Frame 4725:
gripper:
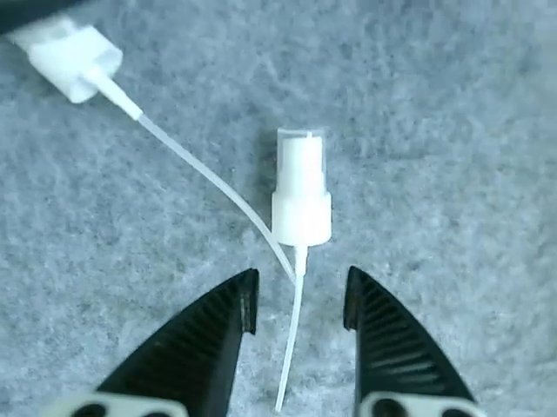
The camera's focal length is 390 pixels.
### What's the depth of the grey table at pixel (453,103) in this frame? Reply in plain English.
The range from the camera to the grey table at pixel (453,103) is 14.5 centimetres.

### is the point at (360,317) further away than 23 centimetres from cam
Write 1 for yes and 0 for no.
0

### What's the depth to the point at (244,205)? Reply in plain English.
The point at (244,205) has a depth from the camera of 15.7 centimetres.

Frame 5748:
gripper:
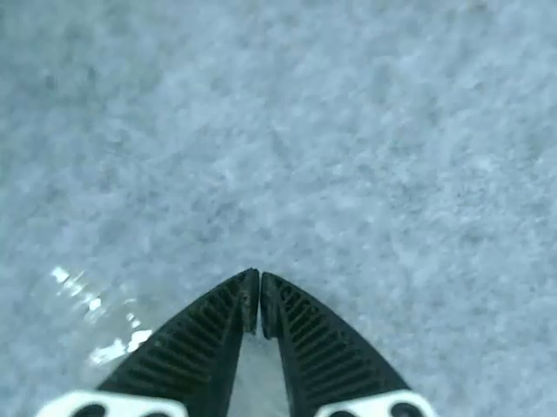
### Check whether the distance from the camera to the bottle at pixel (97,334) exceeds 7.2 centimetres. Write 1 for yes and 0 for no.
1

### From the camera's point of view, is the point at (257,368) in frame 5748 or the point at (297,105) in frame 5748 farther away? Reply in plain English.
Of the point at (297,105) in frame 5748 and the point at (257,368) in frame 5748, the one sitting further away is the point at (257,368) in frame 5748.

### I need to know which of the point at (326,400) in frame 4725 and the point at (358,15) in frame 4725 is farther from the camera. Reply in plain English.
Of the point at (326,400) in frame 4725 and the point at (358,15) in frame 4725, the more distant from the viewpoint is the point at (326,400) in frame 4725.

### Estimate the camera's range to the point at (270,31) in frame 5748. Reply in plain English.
The camera sees the point at (270,31) in frame 5748 at a depth of 11.0 centimetres.

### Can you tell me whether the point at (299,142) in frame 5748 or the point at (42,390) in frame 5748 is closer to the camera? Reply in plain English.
Comparing the point at (299,142) in frame 5748 with the point at (42,390) in frame 5748, the nearer to the camera is the point at (299,142) in frame 5748.

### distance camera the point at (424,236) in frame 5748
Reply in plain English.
The camera is separated from the point at (424,236) in frame 5748 by 12.4 centimetres.

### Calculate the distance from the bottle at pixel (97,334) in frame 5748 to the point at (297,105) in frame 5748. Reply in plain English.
A straight line from the bottle at pixel (97,334) in frame 5748 to the point at (297,105) in frame 5748 would be 10.7 centimetres long.

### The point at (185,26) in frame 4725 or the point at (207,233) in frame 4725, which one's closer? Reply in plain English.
In the comparison between the point at (207,233) in frame 4725 and the point at (185,26) in frame 4725, the closer to the camera is the point at (185,26) in frame 4725.

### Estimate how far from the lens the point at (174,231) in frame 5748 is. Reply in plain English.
The depth at the point at (174,231) in frame 5748 is 12.8 centimetres.

